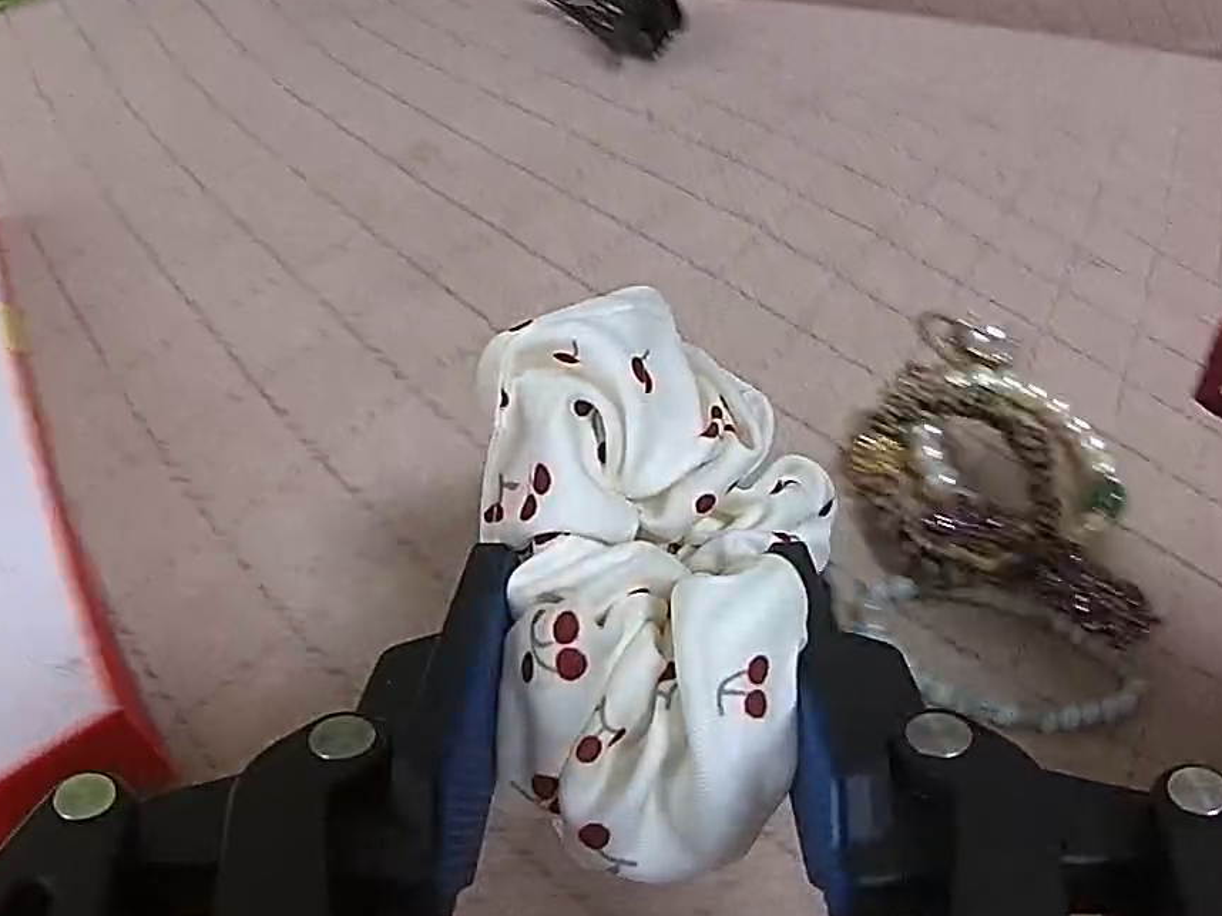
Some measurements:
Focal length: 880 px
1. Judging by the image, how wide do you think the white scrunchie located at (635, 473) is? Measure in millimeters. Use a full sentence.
A gripper closing on the white scrunchie located at (635, 473) needs an opening of about 35 mm.
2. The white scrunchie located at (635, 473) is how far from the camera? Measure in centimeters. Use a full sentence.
Relative to the camera, the white scrunchie located at (635, 473) sits at a depth of 11.4 cm.
